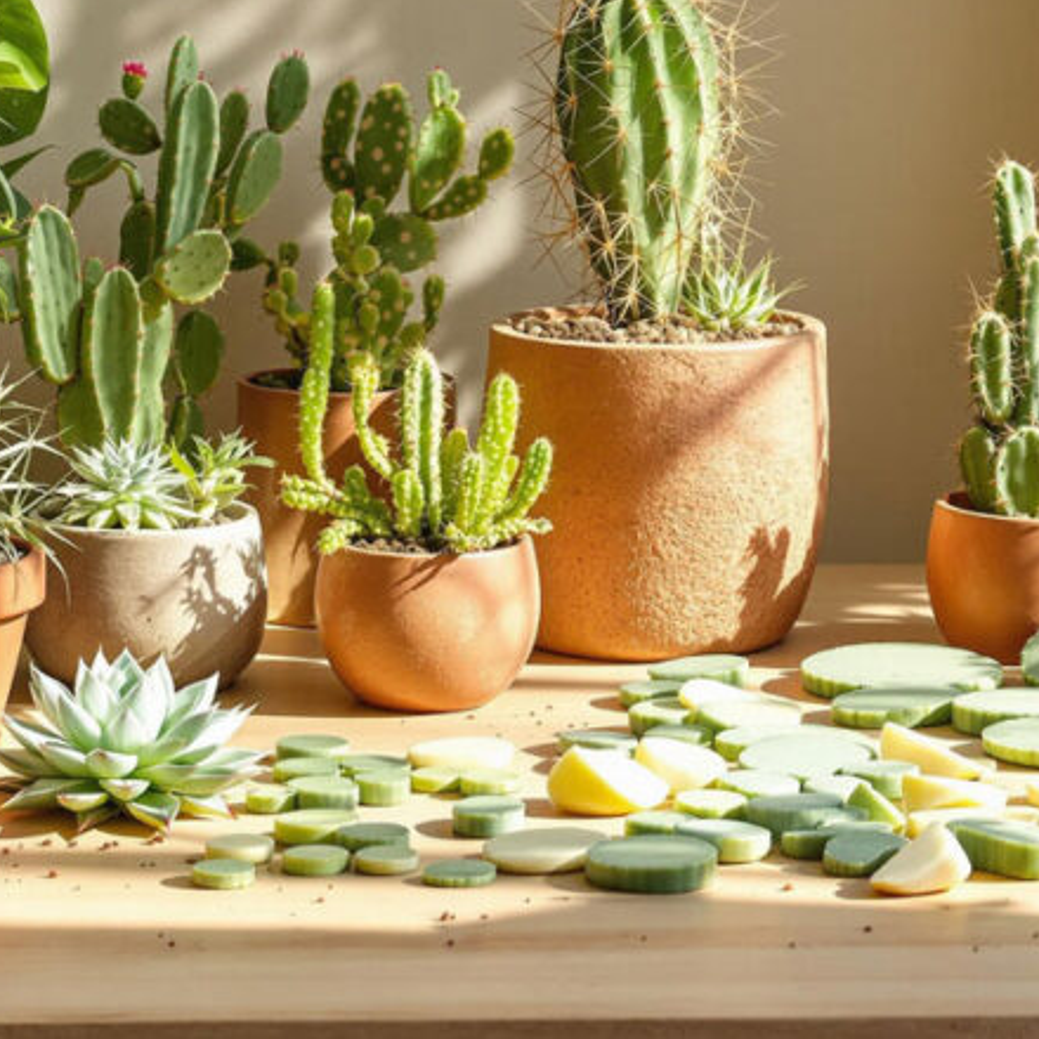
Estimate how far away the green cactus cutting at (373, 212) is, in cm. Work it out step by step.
Edge pixels: (441, 72), (301, 368)
True size: about 30.7 cm
Apparent size = sqrt((441 - 301)^2 + (368 - 72)^2) = 327 px
Focal length: about 2330 px
Depth = focal length * true size / apparent size = 2330 * 30.7 / 327 = 218.7 cm
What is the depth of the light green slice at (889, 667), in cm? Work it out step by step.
Edge pixels: (799, 677), (1004, 667)
True size: about 17.1 cm
Apparent size = sqrt((1004 - 799)^2 + (677 - 667)^2) = 205 px
Depth = focal length * true size / apparent size = 2330 * 17.1 / 205 = 194.4 cm
